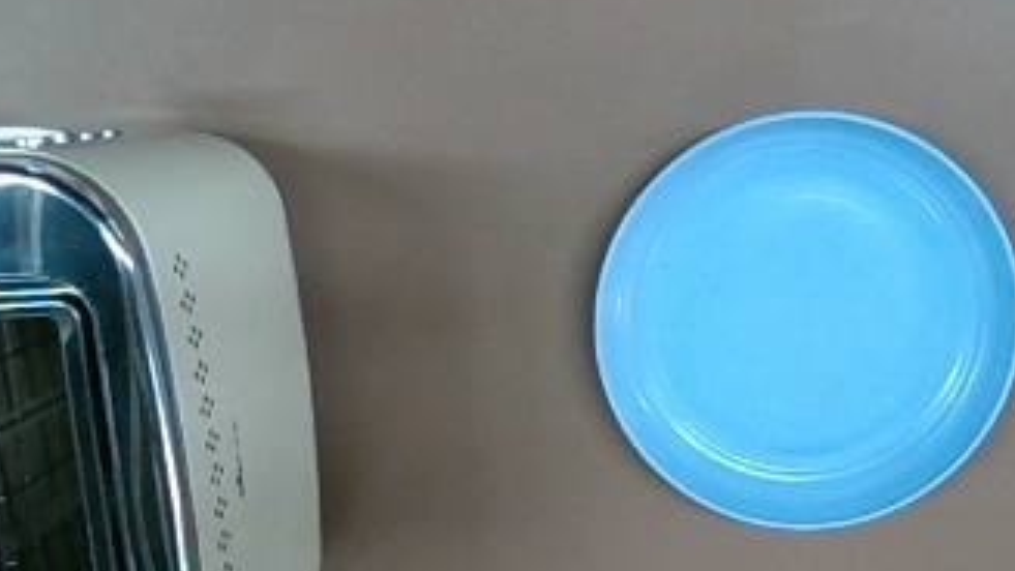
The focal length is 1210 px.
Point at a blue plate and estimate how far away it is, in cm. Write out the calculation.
Position in the image: (805, 290)
Edge pixels: (810, 113), (810, 526)
Size in the image = 526 - 113 = 413 px
Physical size ≈ 19.7 cm
Distance = focal length * physical size / size in the image = 1210 * 19.7 / 413 = 57.7 cm
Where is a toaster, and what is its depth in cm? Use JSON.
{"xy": [82, 290], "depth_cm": 40.1}
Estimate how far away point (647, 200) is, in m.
0.55
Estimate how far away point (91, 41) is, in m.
0.57
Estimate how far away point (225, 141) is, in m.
0.56
